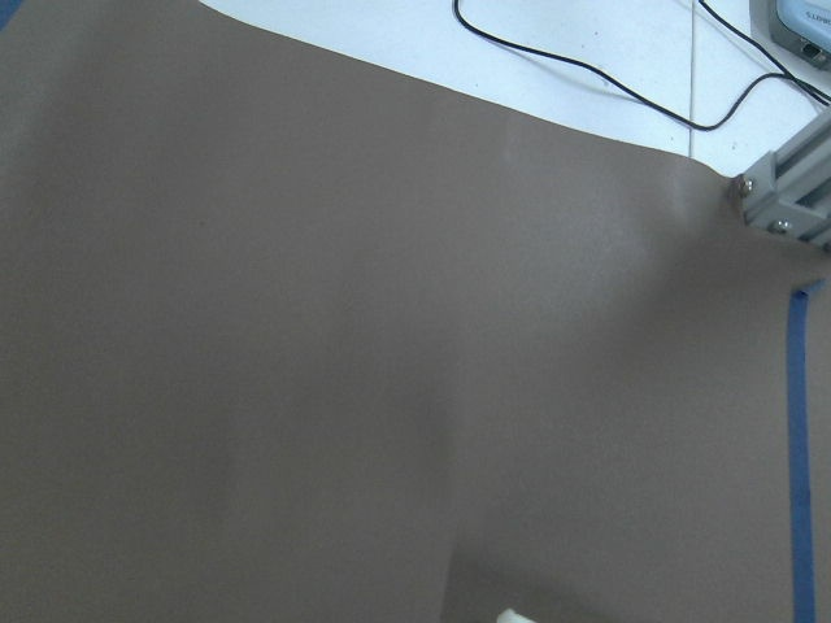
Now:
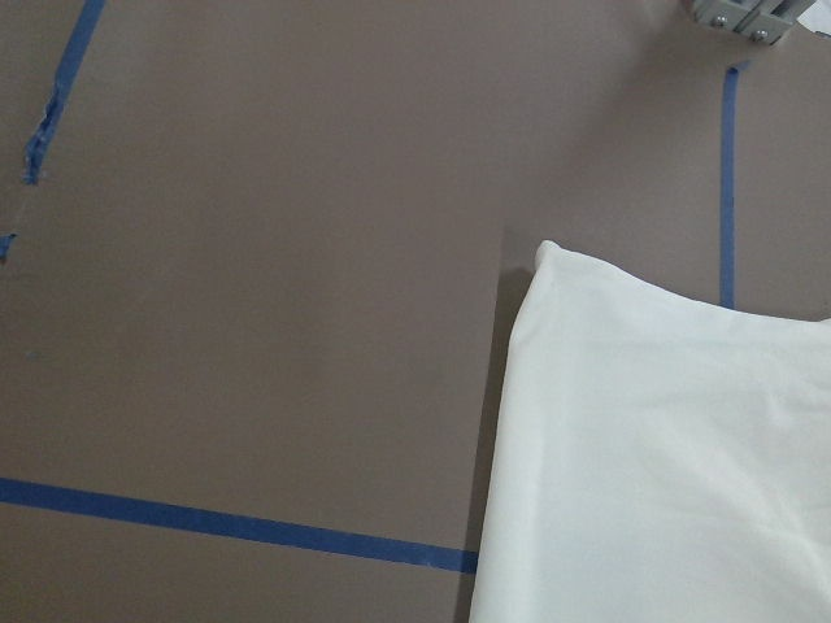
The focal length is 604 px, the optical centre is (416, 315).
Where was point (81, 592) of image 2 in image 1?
out of view
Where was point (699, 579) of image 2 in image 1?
out of view
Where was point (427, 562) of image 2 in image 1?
out of view
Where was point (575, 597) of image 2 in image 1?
out of view
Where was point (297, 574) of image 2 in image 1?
out of view
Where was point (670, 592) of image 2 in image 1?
out of view
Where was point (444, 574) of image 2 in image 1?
out of view
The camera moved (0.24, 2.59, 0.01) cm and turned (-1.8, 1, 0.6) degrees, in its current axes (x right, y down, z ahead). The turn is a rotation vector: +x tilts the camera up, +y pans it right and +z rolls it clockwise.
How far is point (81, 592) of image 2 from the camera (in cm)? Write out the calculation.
Same point in image 1: out of view, so can't triangulate
Estimated depth ≈ 26.0 cm
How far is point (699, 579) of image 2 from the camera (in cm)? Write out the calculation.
Same point in image 1: out of view, so can't triangulate
Estimated depth ≈ 32.0 cm
